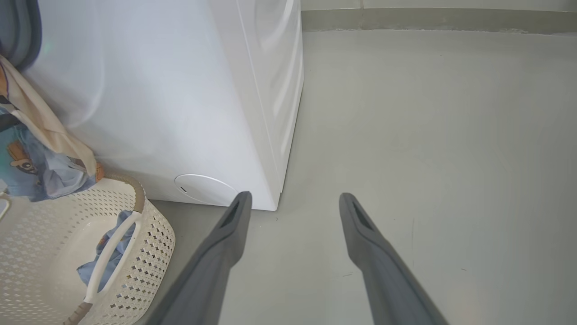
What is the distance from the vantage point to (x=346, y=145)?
481 mm

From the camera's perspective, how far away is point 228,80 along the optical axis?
0.180m

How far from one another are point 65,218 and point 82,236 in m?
0.048

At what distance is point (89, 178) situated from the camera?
0.312 m

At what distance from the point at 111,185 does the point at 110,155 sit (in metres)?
0.070

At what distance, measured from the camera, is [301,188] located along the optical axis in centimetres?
43.0

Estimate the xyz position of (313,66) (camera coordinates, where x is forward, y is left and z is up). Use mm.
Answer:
(681, -78, 299)

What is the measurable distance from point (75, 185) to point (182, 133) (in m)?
0.201

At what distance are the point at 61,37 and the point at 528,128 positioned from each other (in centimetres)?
76.6

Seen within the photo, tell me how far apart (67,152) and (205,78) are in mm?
235

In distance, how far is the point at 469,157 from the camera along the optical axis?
1.393 ft

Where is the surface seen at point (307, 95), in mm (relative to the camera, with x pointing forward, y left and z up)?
(600, -51, 183)

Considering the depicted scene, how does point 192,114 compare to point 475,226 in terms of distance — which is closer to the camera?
point 192,114

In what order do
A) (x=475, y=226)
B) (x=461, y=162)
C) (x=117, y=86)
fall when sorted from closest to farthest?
(x=117, y=86), (x=475, y=226), (x=461, y=162)

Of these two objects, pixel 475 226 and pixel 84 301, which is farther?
pixel 475 226

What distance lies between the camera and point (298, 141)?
0.505 meters

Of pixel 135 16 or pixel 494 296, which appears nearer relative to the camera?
pixel 135 16

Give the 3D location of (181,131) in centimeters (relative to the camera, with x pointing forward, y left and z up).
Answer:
(24.1, 11.8, 3.4)

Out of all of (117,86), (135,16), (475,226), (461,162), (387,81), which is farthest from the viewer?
(387,81)

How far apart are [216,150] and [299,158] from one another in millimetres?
238

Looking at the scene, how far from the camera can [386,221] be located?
0.371m

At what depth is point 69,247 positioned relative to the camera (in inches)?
16.26

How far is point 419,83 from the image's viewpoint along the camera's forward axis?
0.578 metres
